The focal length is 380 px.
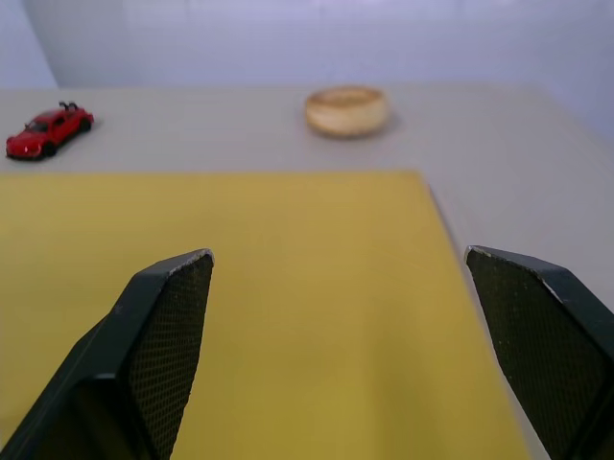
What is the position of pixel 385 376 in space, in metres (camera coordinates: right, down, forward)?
(0.037, 0.072, 0.183)

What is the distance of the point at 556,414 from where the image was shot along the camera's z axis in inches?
2.61

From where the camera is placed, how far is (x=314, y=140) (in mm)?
415

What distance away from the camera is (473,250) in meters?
0.099

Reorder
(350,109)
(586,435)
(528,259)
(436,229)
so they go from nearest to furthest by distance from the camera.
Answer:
(586,435) → (528,259) → (436,229) → (350,109)

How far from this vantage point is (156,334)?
65mm

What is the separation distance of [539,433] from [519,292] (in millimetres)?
27

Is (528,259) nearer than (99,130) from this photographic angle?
Yes

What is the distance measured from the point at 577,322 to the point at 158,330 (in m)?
0.070

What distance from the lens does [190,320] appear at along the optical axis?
0.083 metres

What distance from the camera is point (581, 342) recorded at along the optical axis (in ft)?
0.197

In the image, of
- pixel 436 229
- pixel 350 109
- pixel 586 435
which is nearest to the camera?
pixel 586 435

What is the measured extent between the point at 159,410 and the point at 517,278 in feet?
0.241

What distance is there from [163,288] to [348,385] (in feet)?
0.441

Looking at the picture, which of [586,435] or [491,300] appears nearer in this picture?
[586,435]

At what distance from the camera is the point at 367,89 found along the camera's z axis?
44.5cm

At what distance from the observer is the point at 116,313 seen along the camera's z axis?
0.063 meters

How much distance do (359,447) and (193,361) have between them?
10.5 cm

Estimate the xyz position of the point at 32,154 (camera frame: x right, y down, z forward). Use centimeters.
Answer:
(-30.0, -7.9, 40.5)

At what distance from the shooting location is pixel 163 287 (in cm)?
6.9

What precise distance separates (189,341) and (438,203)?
0.270m

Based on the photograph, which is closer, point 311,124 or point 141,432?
point 141,432

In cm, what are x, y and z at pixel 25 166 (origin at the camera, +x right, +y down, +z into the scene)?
(-30.9, -6.7, 40.7)
